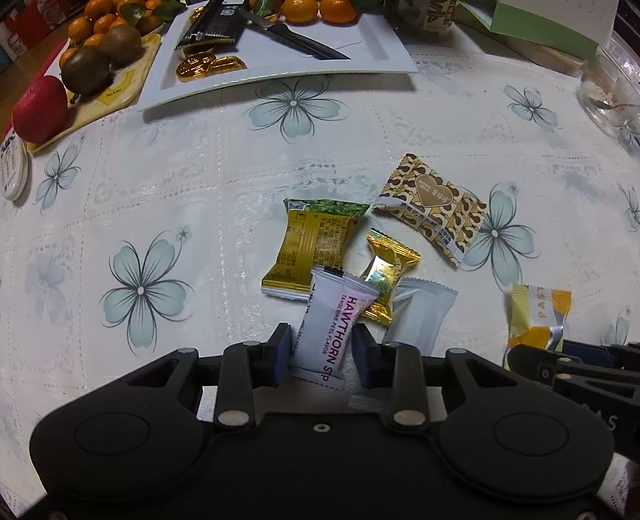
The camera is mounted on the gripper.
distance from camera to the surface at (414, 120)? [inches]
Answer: 8.5 in.
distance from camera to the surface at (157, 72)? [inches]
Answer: 8.4 in.
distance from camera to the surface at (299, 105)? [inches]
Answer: 8.5 in.
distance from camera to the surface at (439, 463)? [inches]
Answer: 1.8 in.
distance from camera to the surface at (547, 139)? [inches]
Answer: 8.7 in.
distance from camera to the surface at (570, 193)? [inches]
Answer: 8.0 in.
